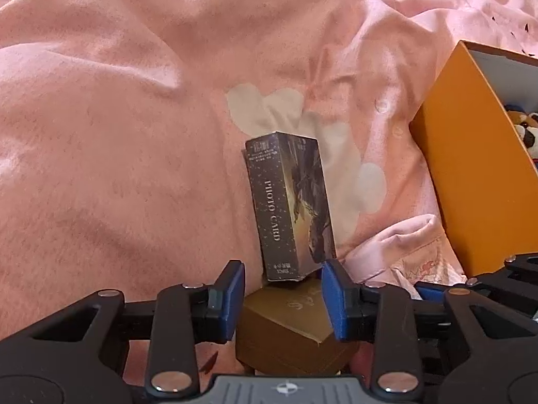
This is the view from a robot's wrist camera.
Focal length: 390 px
How far does the dark grey box seen at 285,171 extend at its longest? Reply in plain English.

88 mm or so.

Which is closer to the camera if you compare the pink quilt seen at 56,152 and the dark grey box seen at 285,171? Reply in plain English.

The pink quilt is closer to the camera.

Distance between the orange box seen at 497,208 and the dark grey box seen at 285,171 please
Reply in plain English.

~157 mm

